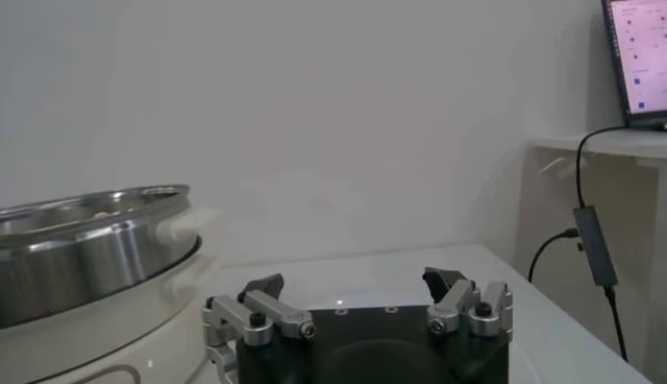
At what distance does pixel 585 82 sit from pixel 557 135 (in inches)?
4.42

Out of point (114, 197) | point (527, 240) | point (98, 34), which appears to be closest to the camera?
point (114, 197)

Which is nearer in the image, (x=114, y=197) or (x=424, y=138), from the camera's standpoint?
(x=114, y=197)

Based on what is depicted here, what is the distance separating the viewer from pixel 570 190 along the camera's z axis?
724mm

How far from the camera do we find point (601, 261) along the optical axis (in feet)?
1.698

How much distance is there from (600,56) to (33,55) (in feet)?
3.577

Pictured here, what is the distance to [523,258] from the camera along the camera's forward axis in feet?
2.540

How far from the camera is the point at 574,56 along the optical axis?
679mm

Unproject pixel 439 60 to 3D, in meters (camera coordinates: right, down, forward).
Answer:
(0.199, -0.265, 0.671)

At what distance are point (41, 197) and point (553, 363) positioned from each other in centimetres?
93.5

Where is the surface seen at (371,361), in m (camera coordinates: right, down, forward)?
(0.013, 0.061, 0.127)

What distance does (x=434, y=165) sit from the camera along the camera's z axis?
2.366 feet

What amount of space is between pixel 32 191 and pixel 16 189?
3.1cm

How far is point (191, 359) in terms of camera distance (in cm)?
39.8

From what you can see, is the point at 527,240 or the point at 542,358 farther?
the point at 527,240

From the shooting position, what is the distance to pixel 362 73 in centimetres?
67.1

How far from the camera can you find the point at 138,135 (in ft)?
2.249

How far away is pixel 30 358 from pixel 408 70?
673 mm

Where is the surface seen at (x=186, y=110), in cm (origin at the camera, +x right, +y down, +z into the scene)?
(-29.7, -16.8, 67.6)

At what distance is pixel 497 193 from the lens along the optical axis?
740mm

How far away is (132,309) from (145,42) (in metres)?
0.524

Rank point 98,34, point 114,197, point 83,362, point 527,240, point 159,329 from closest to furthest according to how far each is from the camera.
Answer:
1. point 83,362
2. point 159,329
3. point 114,197
4. point 98,34
5. point 527,240

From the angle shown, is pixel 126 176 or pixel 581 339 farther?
pixel 126 176
